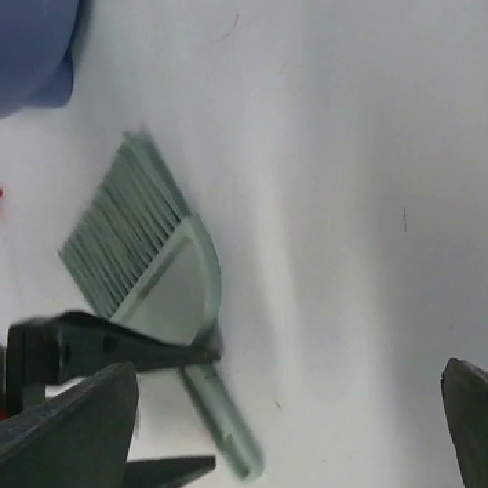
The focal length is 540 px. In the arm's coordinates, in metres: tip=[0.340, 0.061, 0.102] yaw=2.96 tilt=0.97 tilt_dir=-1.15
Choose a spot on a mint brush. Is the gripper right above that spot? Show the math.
Mint brush: at (142, 259)
Going straight down, the gripper lands at: (427, 330)
Offset right in the image ≈ -0.182 m
Offset up in the image ≈ 0.023 m
Image right, in the arm's axes = (cos(yaw), sin(yaw)) = (cos(2.96), sin(2.96)) = (-0.984, 0.181)
Image up, in the arm's axes = (-sin(yaw), cos(yaw)) = (-0.181, -0.984)
Move = offset right × image right + offset up × image up = -0.182 × (-0.984, 0.181) + 0.023 × (-0.181, -0.984) = (0.175, -0.056) m
New position = tip + move = (0.340, 0.061) + (0.175, -0.056) = (0.515, 0.005) m
Distance to move = √(0.175² + (-0.056)²) = 0.184 m
Lined up (within 0.02 m)? 0.184 ≥ 0.02, so no
